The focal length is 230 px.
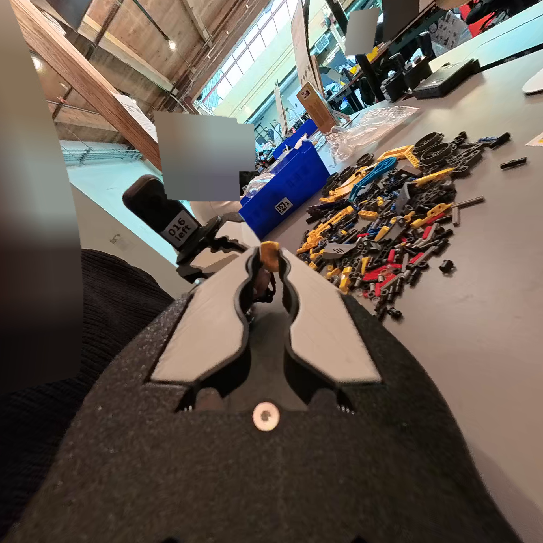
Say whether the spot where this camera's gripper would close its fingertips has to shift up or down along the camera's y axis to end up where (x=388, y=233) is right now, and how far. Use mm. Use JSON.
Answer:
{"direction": "up", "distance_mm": 29}

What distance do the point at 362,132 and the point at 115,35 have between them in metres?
4.776

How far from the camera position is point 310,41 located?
16.187 feet

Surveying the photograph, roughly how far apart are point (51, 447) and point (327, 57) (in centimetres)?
684.9

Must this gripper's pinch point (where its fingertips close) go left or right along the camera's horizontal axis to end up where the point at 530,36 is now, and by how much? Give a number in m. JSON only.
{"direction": "right", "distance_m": 0.396}

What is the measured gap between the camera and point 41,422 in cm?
17.6

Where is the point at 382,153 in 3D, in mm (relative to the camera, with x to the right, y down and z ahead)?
(219, -232, 449)

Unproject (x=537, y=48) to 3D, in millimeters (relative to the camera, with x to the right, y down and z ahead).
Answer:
(375, -315, 322)

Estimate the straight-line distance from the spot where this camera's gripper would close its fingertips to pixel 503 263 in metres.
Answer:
0.159

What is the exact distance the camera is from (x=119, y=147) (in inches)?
184.57

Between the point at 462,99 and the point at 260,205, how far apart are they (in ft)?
1.375

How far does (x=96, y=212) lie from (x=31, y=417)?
4.162 meters

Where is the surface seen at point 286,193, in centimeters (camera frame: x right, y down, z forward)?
(3.8, -19.9, 58.2)

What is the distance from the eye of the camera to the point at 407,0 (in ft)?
0.966

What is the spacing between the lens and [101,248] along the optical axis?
3463 millimetres

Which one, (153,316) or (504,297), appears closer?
(504,297)

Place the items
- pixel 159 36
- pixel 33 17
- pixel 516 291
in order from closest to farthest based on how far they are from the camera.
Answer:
pixel 516 291 → pixel 33 17 → pixel 159 36

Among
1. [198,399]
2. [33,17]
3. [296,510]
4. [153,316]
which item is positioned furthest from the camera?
[33,17]

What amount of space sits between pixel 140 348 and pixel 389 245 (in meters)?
0.241

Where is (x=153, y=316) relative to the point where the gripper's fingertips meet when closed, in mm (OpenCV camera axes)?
(-163, 77, 163)

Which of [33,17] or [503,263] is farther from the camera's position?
[33,17]

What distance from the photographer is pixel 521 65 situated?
0.310 m

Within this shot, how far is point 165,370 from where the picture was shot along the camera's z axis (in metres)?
0.066

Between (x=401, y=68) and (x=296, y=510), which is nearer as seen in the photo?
(x=296, y=510)

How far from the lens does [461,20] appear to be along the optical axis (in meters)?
2.457

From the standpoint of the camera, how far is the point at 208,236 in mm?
252

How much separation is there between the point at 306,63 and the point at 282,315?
136.5 centimetres
